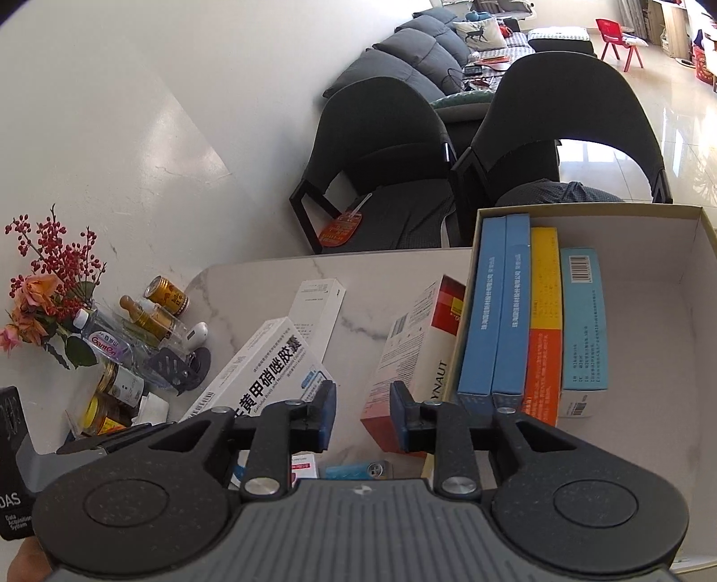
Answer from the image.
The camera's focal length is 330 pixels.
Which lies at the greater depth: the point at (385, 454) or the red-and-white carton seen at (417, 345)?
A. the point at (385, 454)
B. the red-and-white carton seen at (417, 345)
A. the point at (385, 454)

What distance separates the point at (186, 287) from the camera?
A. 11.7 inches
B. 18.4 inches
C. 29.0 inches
C. 29.0 inches

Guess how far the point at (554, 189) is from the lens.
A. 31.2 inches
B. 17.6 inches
A. 31.2 inches

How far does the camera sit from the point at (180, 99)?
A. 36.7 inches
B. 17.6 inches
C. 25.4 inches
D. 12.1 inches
C. 25.4 inches

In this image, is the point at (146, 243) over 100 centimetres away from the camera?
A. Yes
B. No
B. No

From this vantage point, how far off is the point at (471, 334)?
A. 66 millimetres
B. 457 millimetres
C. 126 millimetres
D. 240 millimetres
D. 240 millimetres

